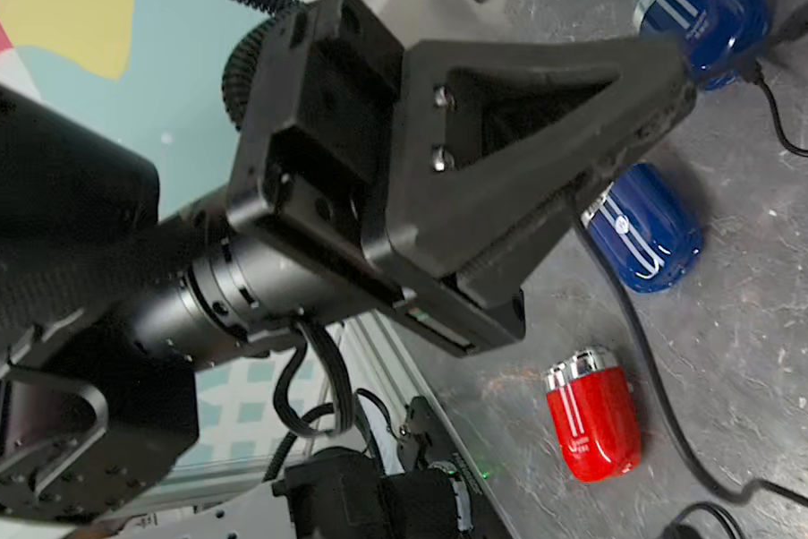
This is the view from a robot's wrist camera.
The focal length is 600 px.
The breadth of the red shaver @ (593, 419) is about 5.0 centimetres.
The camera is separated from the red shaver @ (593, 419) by 35.3 centimetres.
